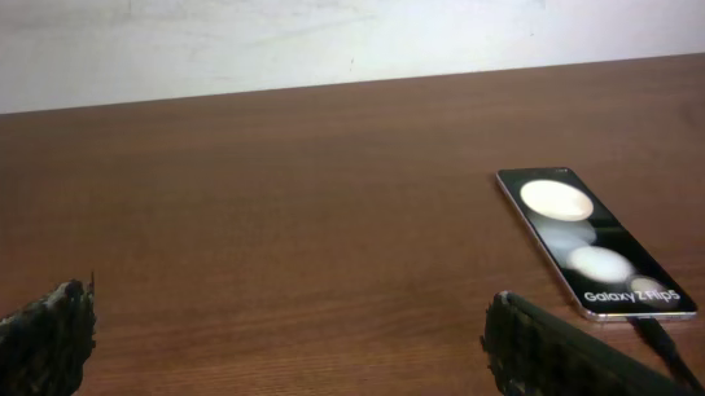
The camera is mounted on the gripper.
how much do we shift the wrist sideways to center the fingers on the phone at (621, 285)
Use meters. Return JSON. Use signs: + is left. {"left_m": -0.228}
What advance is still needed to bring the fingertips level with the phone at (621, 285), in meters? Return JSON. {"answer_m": 0.154}
